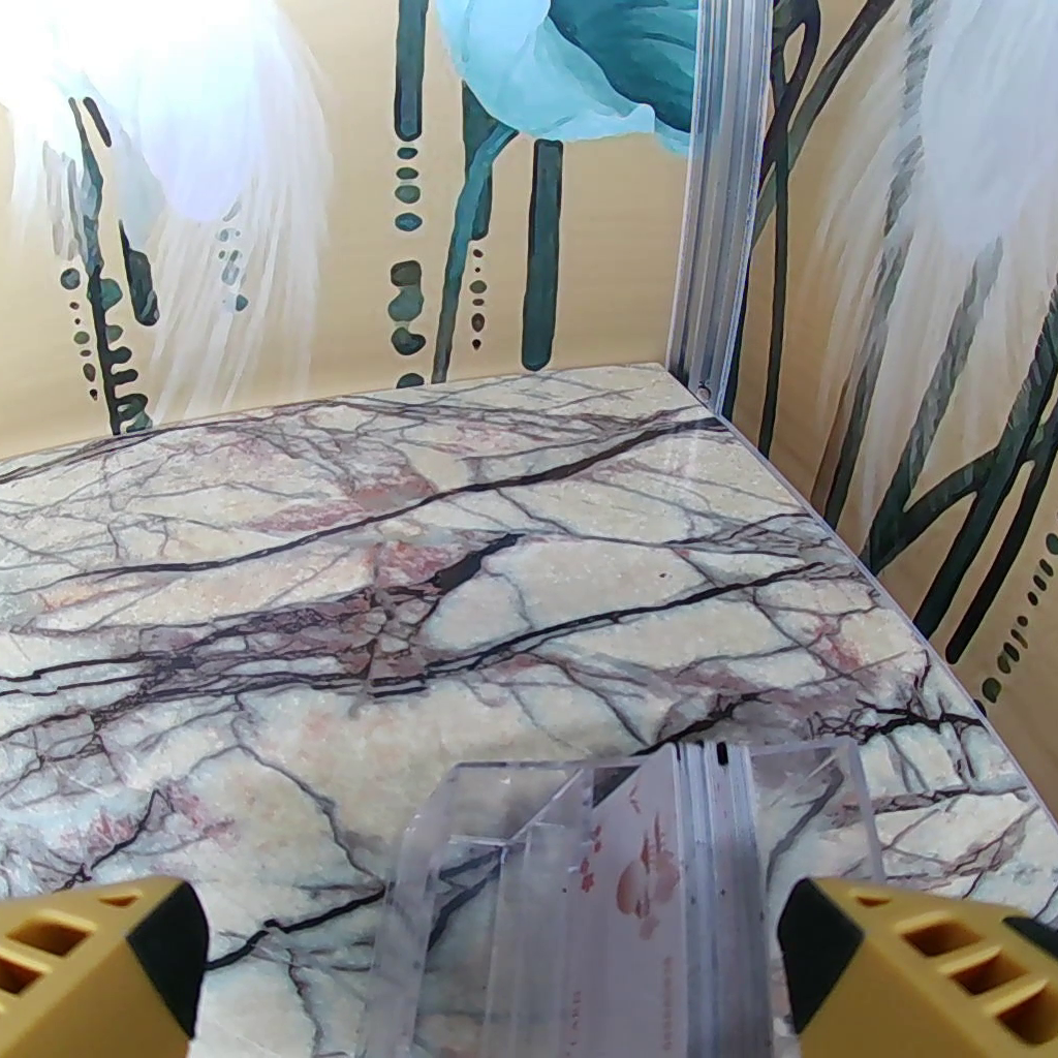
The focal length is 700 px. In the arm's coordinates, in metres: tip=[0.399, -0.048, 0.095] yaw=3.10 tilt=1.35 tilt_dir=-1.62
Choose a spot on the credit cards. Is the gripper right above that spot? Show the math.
Credit cards: at (648, 867)
Where the gripper would land: (503, 1002)
Offset right in the picture: about 0.029 m
Offset up in the picture: about 0.017 m
Picture right, in the arm's axes = (cos(yaw), sin(yaw)) = (cos(3.10), sin(3.10)) = (-0.999, 0.042)
Picture up, in the arm's axes = (-sin(yaw), cos(yaw)) = (-0.042, -0.999)
Move = offset right * picture right + offset up * picture up = 0.029 * (-0.999, 0.042) + 0.017 * (-0.042, -0.999) = (-0.030, -0.016) m
New position = tip + move = (0.399, -0.048) + (-0.030, -0.016) = (0.369, -0.064) m
Length of the move = sqrt((-0.030)^2 + (-0.016)^2) = 0.034 m
Lined up (within 0.02 m)? 0.034 >= 0.02, so no
